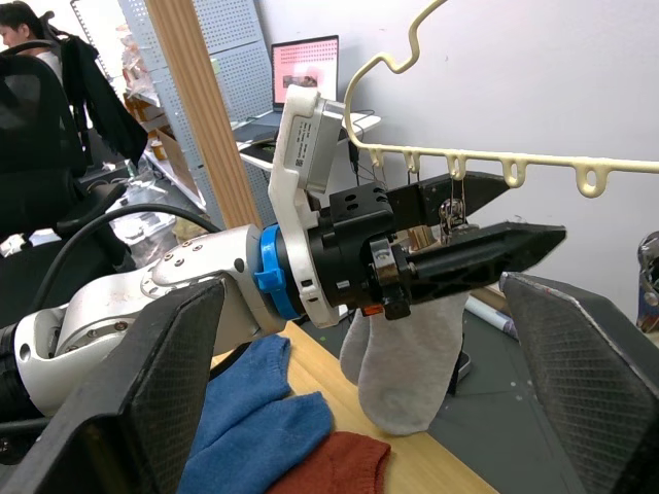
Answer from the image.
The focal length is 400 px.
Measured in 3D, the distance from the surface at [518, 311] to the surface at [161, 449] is 0.085m.
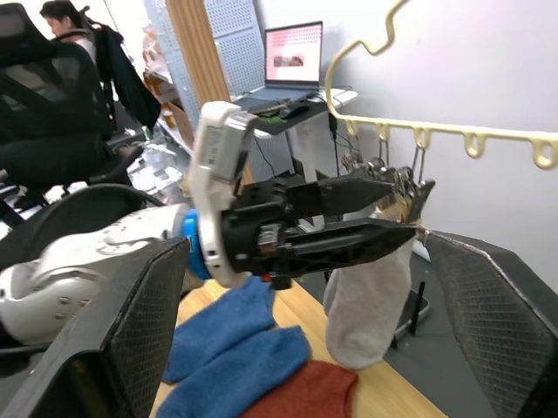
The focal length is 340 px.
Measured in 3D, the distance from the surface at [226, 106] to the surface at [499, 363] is 0.169m.
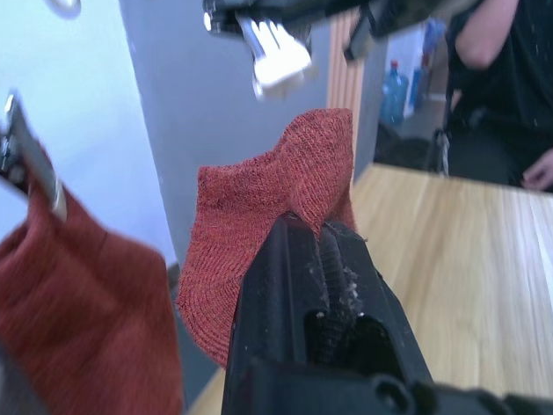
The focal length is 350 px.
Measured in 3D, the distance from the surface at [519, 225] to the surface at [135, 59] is 0.964m.
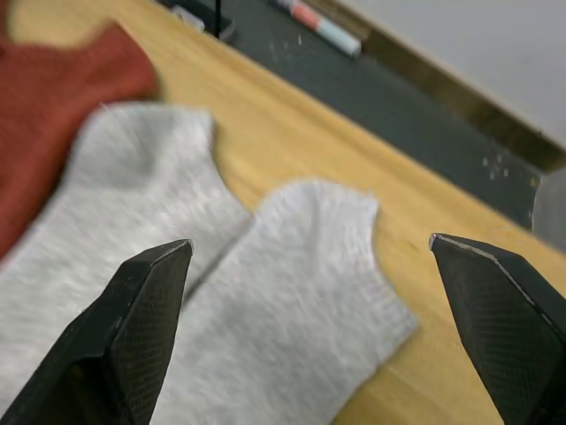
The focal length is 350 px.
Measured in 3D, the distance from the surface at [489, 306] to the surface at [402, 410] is 0.114m.
